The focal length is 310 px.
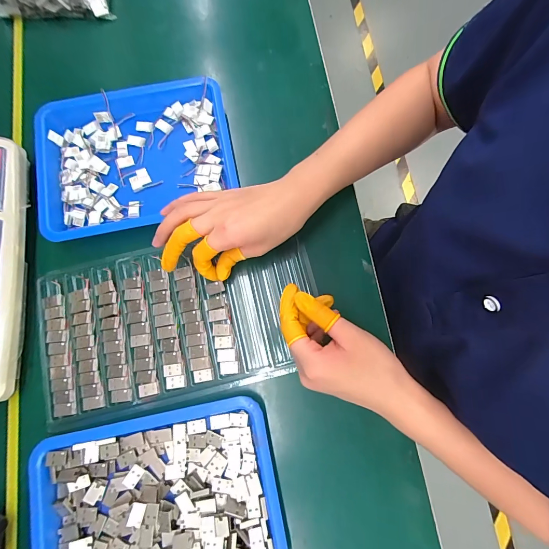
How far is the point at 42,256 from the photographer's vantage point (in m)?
0.35

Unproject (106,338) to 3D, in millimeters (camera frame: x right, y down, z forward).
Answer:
(-176, 66, 323)

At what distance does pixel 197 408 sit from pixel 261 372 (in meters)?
0.07

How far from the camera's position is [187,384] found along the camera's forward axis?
1.028 feet

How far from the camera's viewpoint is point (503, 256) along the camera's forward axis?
18.4 centimetres

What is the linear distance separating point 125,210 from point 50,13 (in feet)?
1.00

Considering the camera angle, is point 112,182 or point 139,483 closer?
point 139,483

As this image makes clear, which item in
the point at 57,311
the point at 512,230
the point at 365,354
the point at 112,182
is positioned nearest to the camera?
the point at 512,230

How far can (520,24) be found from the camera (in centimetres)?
20.5

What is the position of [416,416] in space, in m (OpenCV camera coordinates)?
(0.115, 0.114, 0.249)

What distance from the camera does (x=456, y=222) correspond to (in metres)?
0.22

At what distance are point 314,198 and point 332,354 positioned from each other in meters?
0.15

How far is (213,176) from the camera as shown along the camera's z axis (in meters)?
0.36

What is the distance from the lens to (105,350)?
320 mm

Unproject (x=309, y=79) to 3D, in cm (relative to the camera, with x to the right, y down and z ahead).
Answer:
(4.4, -25.0, 39.7)

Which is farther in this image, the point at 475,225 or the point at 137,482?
the point at 137,482

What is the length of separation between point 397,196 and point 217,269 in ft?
3.48

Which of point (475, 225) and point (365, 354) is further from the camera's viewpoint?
point (365, 354)

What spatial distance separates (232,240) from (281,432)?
200 mm

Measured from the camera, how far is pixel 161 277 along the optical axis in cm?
33.6

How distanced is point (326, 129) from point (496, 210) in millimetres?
247

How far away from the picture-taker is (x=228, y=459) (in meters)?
0.30

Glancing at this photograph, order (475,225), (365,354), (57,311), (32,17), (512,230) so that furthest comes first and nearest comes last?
(32,17)
(57,311)
(365,354)
(475,225)
(512,230)
